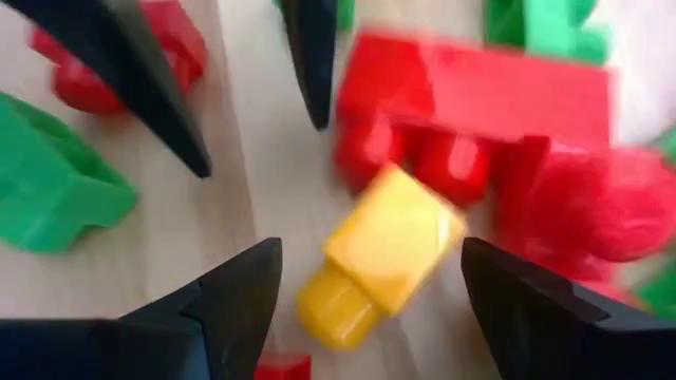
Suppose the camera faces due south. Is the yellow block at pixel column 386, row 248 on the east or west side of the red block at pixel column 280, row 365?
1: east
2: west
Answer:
2
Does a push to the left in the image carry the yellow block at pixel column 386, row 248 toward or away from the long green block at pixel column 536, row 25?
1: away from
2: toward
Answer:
1
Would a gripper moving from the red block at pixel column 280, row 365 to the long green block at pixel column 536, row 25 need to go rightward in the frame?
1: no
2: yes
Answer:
2
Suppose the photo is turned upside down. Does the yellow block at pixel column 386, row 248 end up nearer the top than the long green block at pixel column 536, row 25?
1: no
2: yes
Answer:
2
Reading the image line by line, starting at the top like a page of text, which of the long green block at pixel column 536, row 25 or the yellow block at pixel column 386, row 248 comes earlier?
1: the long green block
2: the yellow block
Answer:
1
